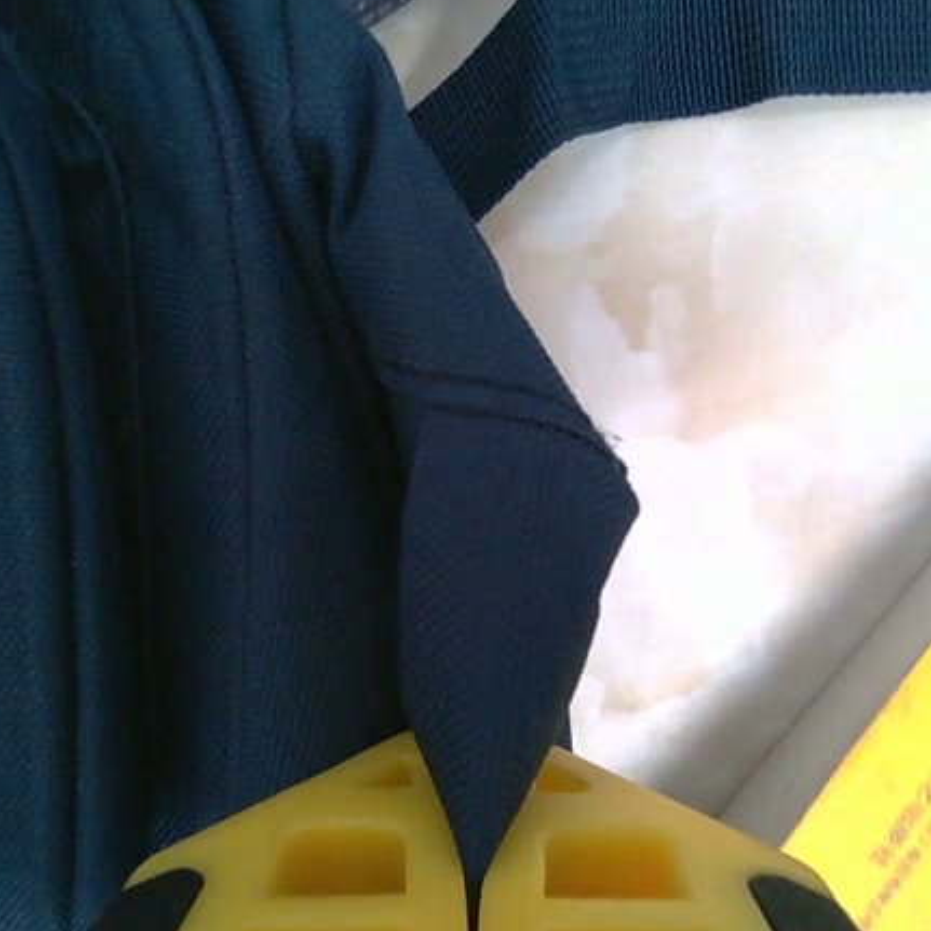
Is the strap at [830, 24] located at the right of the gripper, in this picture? yep
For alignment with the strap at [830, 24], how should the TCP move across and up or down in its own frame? right by 5.5 cm, up by 7.7 cm
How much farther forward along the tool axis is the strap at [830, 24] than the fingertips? 8.1 cm
